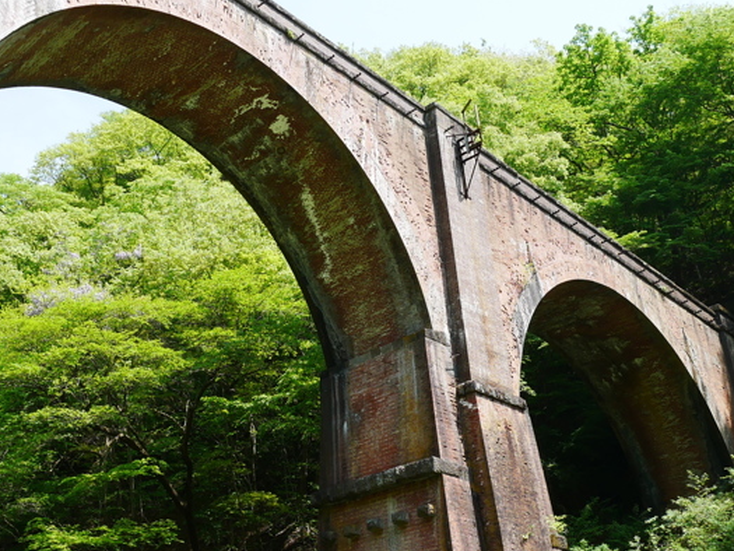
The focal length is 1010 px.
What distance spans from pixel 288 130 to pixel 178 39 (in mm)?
1907

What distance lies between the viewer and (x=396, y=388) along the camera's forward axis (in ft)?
39.3

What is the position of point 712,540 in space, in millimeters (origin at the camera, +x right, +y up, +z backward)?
(4722, -3664, -14738)

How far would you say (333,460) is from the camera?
39.5ft

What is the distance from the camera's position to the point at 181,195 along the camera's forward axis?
70.0 ft

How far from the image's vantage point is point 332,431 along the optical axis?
40.2ft

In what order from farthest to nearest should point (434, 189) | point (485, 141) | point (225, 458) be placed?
point (485, 141) → point (225, 458) → point (434, 189)

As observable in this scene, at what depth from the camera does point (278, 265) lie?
16.1 m

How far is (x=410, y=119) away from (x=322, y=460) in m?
4.67

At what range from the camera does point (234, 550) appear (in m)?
17.5

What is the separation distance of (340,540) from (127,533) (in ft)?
11.7

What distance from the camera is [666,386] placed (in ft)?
62.6

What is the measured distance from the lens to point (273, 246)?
17715 millimetres

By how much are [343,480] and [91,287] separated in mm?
7991

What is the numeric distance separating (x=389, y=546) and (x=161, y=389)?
4986 mm

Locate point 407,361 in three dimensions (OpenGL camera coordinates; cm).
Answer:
(46, -101, -1201)

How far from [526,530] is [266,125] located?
18.0 feet

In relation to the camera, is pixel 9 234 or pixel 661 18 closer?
pixel 9 234

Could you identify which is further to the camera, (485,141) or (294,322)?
(485,141)

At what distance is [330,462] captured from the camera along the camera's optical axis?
12044mm

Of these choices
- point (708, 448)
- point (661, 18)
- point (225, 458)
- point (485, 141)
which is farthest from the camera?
point (661, 18)

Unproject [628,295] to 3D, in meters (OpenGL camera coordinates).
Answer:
(4.29, -0.34, -17.50)
